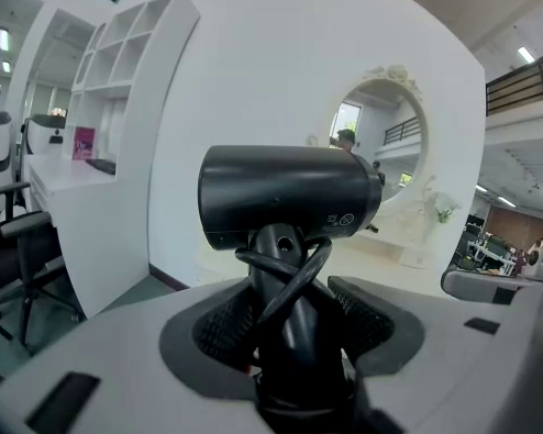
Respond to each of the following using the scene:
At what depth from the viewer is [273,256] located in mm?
101

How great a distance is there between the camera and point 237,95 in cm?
69.1

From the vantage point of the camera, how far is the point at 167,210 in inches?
38.04

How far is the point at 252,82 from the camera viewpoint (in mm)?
658

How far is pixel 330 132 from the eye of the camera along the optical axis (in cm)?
59.7

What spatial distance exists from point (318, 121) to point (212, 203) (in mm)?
712

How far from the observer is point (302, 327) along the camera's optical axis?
88mm

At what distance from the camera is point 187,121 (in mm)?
790

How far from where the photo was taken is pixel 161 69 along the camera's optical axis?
0.637 m

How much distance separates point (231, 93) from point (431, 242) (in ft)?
4.113

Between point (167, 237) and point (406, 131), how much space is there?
1.484 m

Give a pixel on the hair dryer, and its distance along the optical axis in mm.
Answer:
(288, 199), 104 mm

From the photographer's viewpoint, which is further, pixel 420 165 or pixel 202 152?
pixel 202 152

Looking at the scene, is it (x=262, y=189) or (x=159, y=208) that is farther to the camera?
(x=159, y=208)

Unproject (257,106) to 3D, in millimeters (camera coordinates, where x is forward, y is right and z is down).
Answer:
(683, -75, -522)

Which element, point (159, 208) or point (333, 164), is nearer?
point (333, 164)

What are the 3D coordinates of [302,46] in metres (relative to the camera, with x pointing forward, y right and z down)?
(0.544, 0.129, -0.812)

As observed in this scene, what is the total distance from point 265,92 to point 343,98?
36.4 centimetres
